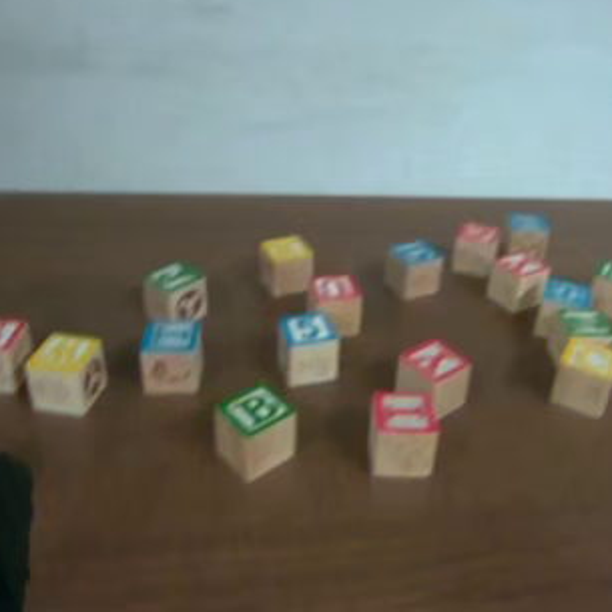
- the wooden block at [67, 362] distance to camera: 35.0 cm
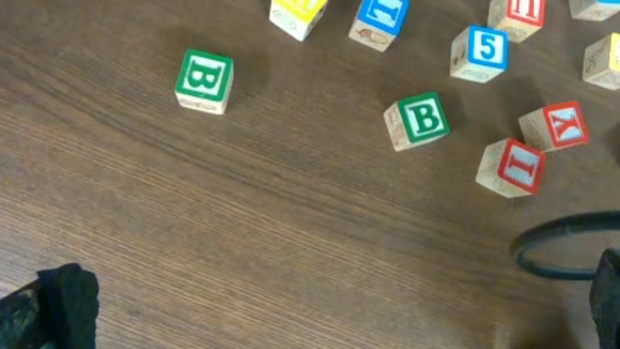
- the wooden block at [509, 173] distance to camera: 31.9 cm
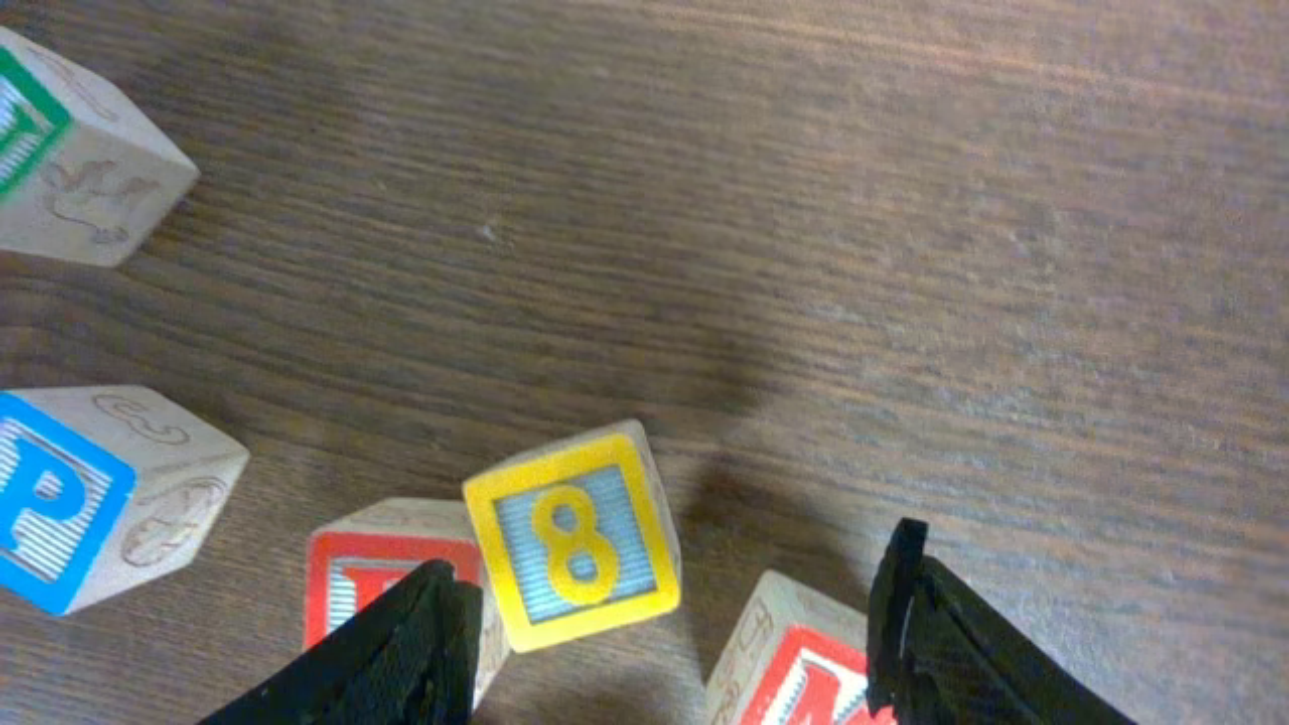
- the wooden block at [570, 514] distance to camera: 10.8 cm
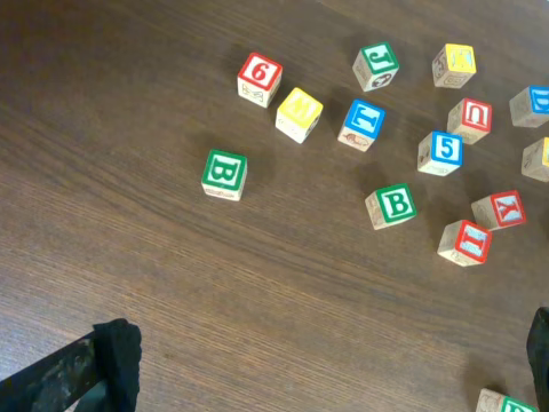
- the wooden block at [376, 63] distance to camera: 34.9 cm
